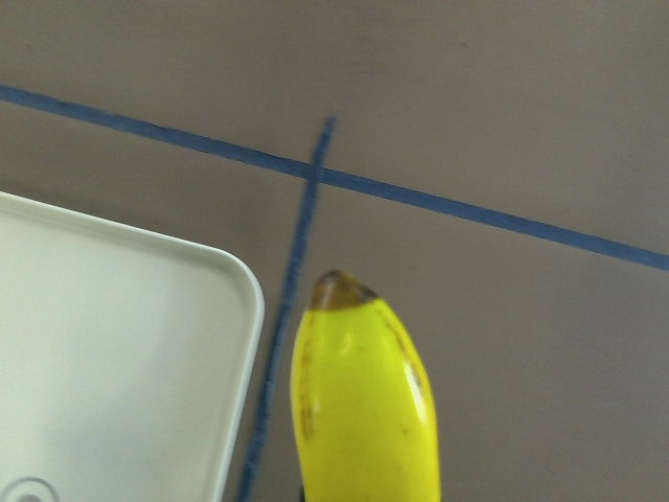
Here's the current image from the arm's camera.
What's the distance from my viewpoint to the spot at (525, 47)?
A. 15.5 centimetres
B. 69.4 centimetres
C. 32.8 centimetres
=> C.
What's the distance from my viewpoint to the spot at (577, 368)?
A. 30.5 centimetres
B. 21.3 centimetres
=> A.
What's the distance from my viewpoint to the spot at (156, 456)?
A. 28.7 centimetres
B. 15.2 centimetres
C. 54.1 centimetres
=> A.
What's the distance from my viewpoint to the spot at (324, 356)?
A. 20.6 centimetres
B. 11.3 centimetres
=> B.
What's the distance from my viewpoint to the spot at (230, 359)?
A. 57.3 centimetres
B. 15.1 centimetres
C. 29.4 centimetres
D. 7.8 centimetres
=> C.
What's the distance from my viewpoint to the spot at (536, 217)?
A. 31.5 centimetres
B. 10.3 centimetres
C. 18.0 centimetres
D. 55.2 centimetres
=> A.
